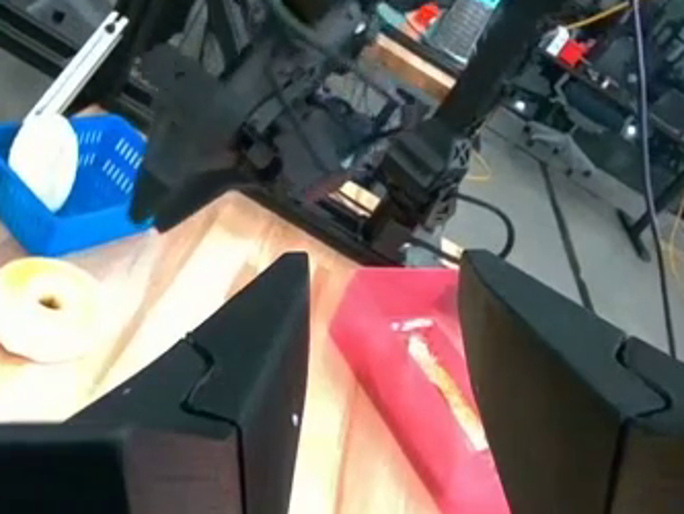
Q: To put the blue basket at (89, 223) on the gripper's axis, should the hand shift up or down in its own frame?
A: down
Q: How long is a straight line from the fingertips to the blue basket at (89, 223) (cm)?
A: 44.2
